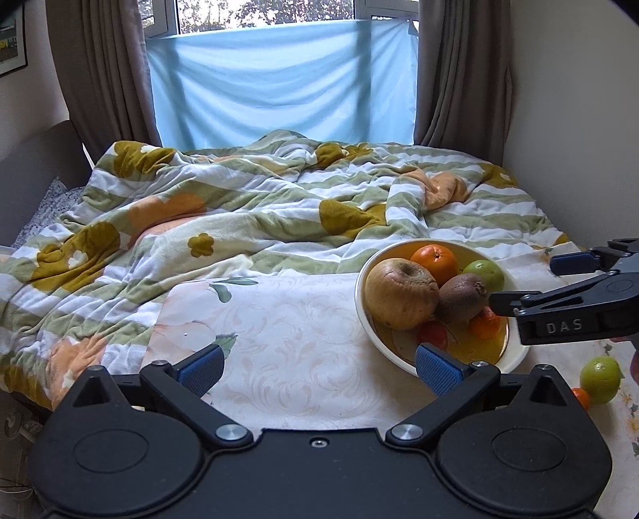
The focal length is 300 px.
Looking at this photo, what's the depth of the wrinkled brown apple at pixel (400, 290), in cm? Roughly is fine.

Looks like 25 centimeters.

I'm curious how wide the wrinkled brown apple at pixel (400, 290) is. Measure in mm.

Close to 69 millimeters.

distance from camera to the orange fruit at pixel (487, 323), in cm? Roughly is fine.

Depth: 26 centimeters.

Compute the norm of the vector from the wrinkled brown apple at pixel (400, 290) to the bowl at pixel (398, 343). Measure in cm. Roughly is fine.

Straight line: 6 centimeters.

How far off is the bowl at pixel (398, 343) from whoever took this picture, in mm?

Estimated at 276 millimeters.

